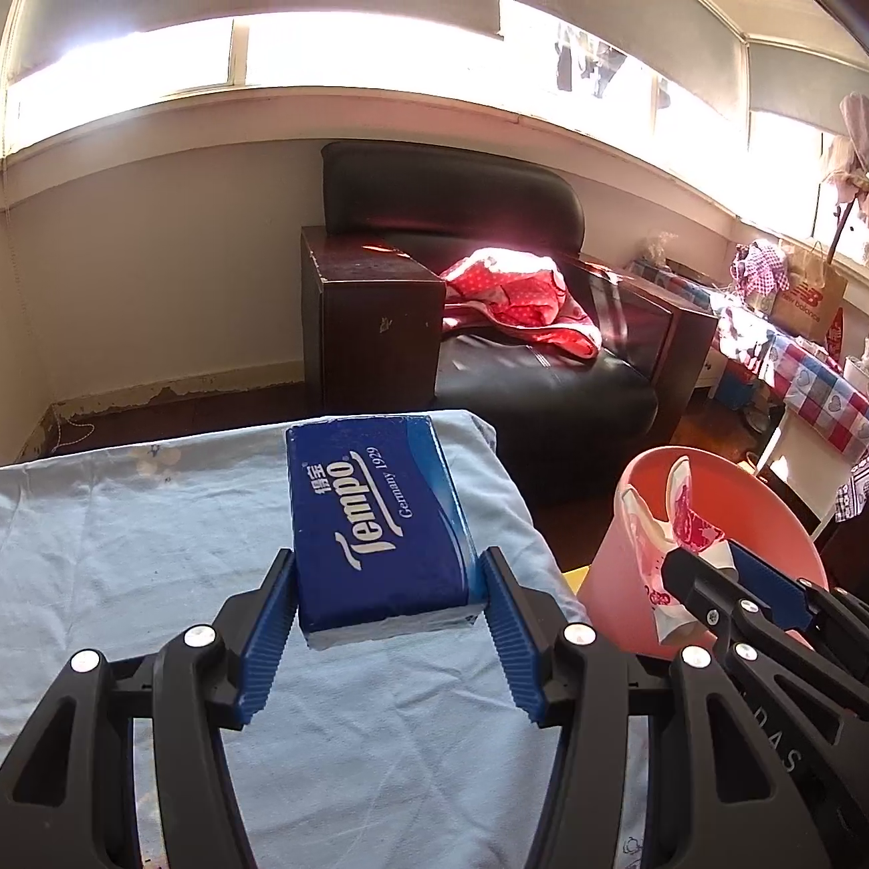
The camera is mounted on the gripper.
I'm about to grab the blue tissue pack located at column 386, row 556. How wide is it? Give it in cm. Looks like 5.0 cm.
Depth to the red dotted garment located at column 512, row 291, please. Give it in cm. Roughly 86.0 cm from the viewpoint.
Which of these is closer to the viewer: the light blue cloth located at column 393, row 753 or the blue tissue pack located at column 386, row 556? The blue tissue pack is in front.
